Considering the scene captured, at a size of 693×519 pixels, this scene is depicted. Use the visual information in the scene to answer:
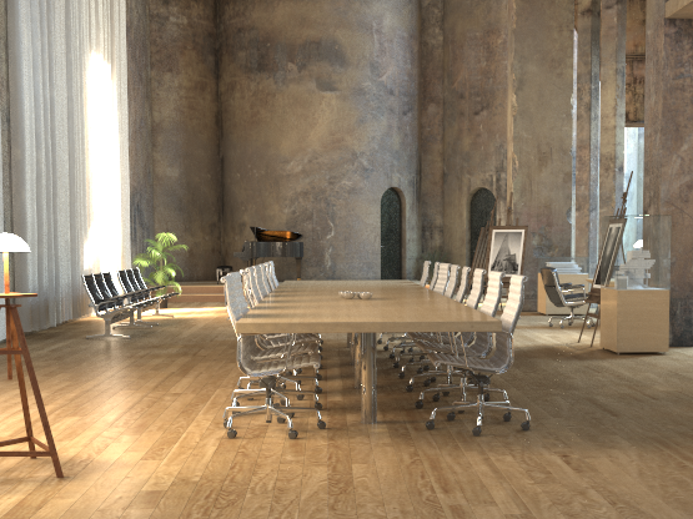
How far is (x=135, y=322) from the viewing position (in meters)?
16.9

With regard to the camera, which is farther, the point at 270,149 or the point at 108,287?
the point at 270,149

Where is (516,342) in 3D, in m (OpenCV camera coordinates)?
(2.12, 1.04, 13.58)

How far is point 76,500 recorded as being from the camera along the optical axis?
530cm

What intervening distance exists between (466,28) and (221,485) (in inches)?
903

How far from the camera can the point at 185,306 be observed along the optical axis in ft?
72.5

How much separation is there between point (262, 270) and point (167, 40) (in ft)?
53.5

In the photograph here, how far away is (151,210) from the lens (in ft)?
85.4

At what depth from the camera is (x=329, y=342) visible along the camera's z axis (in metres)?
13.8

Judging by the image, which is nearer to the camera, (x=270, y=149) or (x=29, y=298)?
(x=29, y=298)

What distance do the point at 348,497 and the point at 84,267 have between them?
529 inches

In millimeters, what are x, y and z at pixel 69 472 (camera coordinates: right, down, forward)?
(-1491, 1153, 5980)

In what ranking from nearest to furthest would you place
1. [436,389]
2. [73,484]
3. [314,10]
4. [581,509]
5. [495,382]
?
[581,509]
[73,484]
[436,389]
[495,382]
[314,10]

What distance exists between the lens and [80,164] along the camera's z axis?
702 inches

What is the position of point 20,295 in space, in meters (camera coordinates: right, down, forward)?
(-1.72, 0.20, 5.96)

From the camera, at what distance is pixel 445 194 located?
28057mm

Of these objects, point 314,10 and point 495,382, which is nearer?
point 495,382

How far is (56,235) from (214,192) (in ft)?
38.1

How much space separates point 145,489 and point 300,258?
19620mm

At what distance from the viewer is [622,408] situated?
8.02 metres

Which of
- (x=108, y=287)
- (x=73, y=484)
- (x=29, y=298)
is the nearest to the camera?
(x=73, y=484)

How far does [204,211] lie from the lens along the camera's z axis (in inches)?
1073

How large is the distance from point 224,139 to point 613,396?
20.0 metres
